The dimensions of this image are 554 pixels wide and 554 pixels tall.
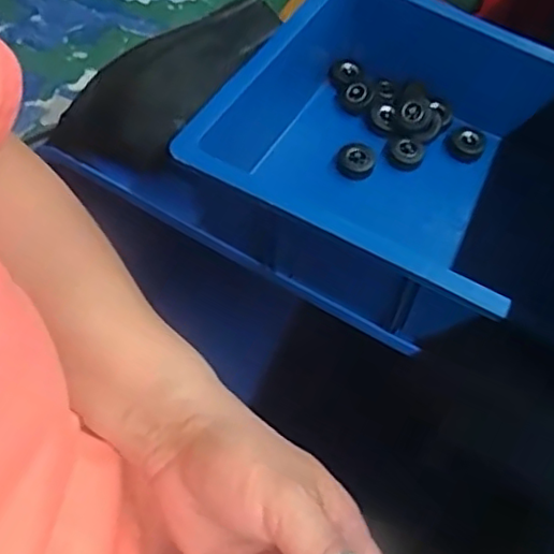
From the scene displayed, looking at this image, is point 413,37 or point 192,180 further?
point 413,37

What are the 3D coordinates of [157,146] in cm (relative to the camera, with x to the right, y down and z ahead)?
(-11.2, -12.3, 65.2)

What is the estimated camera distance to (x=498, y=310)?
48.1 centimetres

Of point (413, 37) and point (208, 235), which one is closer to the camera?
point (208, 235)

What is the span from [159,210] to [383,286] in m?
0.226

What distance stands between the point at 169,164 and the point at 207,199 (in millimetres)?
53

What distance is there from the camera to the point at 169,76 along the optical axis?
0.656 meters

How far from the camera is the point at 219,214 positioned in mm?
629

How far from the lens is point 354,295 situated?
0.589 metres

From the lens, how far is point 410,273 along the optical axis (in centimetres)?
49.5

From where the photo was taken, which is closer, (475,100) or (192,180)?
(192,180)

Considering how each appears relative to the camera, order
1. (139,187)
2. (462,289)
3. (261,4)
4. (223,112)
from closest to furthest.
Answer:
(462,289)
(223,112)
(139,187)
(261,4)

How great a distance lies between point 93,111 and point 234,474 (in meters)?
0.481

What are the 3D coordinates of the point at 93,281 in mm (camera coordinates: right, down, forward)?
(-87, 3, 327)

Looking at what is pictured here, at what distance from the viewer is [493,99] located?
2.292 ft

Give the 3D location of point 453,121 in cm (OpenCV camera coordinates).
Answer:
(19.6, -17.0, 73.1)

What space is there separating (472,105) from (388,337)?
0.294 m

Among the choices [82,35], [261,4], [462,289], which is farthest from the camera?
[82,35]

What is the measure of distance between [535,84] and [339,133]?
203 mm

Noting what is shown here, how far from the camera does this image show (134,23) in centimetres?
160.3

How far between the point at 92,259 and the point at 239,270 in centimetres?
31.5

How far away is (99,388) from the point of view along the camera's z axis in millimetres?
310

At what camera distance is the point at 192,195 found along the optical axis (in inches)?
25.11
